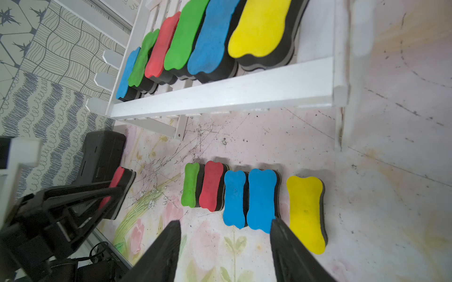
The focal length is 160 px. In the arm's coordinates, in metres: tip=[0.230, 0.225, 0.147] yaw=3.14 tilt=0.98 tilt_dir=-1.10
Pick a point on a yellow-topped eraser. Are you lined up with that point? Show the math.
Yellow-topped eraser: at (306, 189)
Spot straight below the gripper: (285, 216)
Error right in the image: about 0.032 m
Error up in the image: about 0.027 m
Image right, in the arm's axes = (cos(yaw), sin(yaw)) = (cos(3.14), sin(3.14)) = (-1.000, 0.002)
Image up, in the arm's axes = (-sin(yaw), cos(yaw)) = (-0.002, -1.000)
Move = error right * image right + error up * image up = 0.032 * (-1.000, 0.002) + 0.027 * (-0.002, -1.000) = (-0.032, -0.027) m
Target = tip + move = (0.230, 0.225) + (-0.032, -0.027) = (0.198, 0.198) m
Distance to move = sqrt((-0.032)^2 + (-0.027)^2) = 0.042 m
Lined up (within 0.02 m)? 0.042 >= 0.02, so no
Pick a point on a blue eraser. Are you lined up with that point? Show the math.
Blue eraser: at (123, 88)
Spot straight below the gripper: (285, 216)
Error right in the image: about -0.149 m
Error up in the image: about 0.146 m
Image right, in the arm's axes = (cos(yaw), sin(yaw)) = (cos(3.14), sin(3.14)) = (-1.000, 0.002)
Image up, in the arm's axes = (-sin(yaw), cos(yaw)) = (-0.002, -1.000)
Move = error right * image right + error up * image up = -0.149 * (-1.000, 0.002) + 0.146 * (-0.002, -1.000) = (0.149, -0.146) m
Target = tip + move = (0.230, 0.225) + (0.149, -0.146) = (0.379, 0.079) m
Distance to move = sqrt(0.149^2 + (-0.146)^2) = 0.209 m
Lined up (within 0.02 m)? 0.209 >= 0.02, so no
